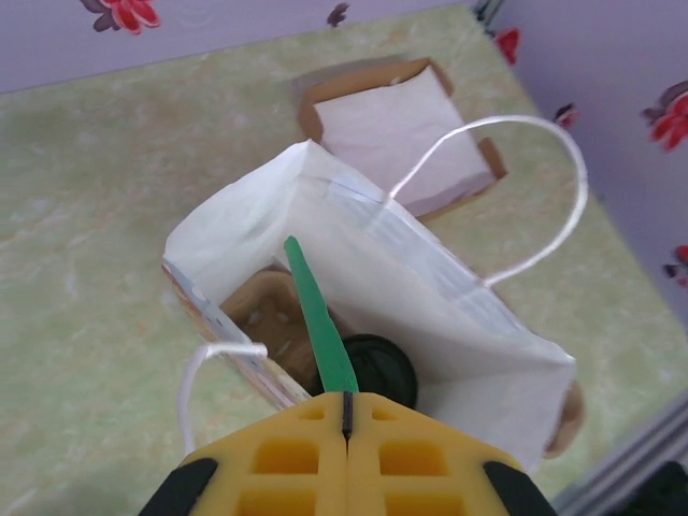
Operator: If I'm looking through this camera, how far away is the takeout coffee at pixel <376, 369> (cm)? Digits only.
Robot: 35.6
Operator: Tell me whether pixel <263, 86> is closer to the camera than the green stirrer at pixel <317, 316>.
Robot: No.
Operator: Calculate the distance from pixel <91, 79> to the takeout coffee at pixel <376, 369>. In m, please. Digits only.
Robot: 0.497
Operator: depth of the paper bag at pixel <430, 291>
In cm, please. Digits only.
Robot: 29.9
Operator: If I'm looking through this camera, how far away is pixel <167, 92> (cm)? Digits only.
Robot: 54.2
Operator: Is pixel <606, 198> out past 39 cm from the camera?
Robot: Yes.
